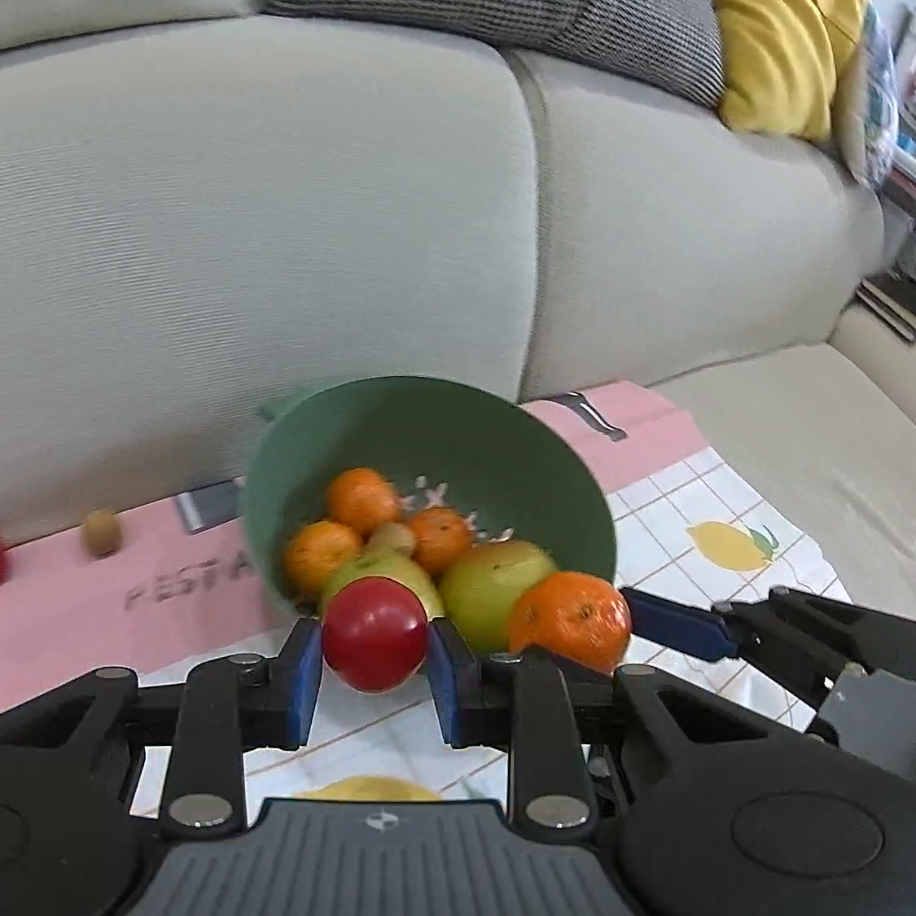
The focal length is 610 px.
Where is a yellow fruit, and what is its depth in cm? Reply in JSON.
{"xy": [737, 550], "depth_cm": 37.2}
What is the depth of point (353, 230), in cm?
34.1
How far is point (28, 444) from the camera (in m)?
0.30
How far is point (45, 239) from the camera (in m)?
0.26
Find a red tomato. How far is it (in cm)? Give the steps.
Position in the image: (375, 623)
Edge pixels: (335, 672), (414, 594)
Span in pixels = sqrt((414 - 335)**2 + (672 - 594)**2) = 111 px
Physical span ~ 2.5 cm
Depth = focal length * physical span / span in pixels = 610 * 2.5 / 111 = 13.7 cm
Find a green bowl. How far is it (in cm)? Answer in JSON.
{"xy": [506, 469], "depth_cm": 36.2}
